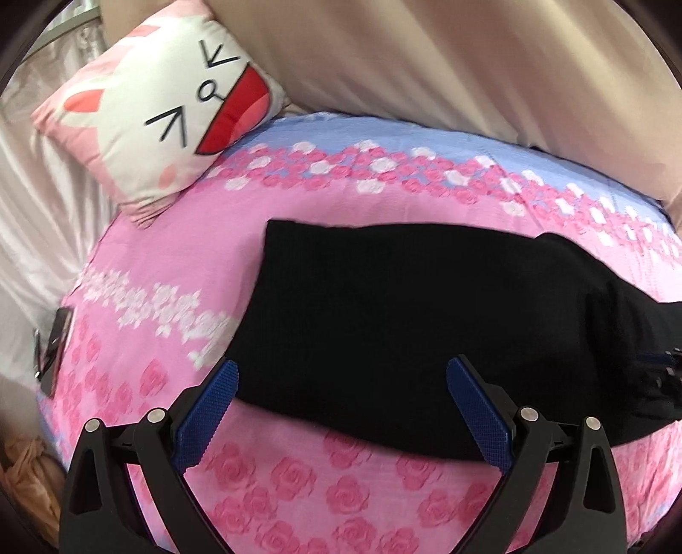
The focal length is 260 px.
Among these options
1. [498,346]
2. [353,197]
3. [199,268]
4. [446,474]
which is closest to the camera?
[446,474]

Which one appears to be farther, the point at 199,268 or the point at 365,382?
the point at 199,268

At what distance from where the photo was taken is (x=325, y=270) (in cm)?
22.6

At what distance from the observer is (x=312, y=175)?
0.338 meters

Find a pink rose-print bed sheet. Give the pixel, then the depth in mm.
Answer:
(299, 482), 149 mm

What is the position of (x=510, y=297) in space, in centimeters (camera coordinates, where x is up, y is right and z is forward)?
(-1.0, 15.0, 19.9)

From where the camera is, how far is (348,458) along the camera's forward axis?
16.1 centimetres

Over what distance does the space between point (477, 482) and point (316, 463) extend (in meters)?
0.128

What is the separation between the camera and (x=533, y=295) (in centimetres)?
19.8

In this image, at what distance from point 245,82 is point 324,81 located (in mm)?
134

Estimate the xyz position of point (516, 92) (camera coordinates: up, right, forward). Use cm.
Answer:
(28.4, 25.6, 24.0)

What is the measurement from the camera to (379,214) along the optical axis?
0.292 metres

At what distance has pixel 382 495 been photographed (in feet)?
0.465

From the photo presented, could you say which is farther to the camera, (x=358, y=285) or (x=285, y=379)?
(x=358, y=285)

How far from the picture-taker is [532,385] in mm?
158

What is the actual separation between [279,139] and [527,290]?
433 millimetres

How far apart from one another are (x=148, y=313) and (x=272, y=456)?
204 millimetres

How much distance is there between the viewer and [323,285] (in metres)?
0.219

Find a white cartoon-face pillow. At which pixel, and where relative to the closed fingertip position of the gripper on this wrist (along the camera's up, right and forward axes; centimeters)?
(171, 111), offset (28.0, -23.9, 11.9)
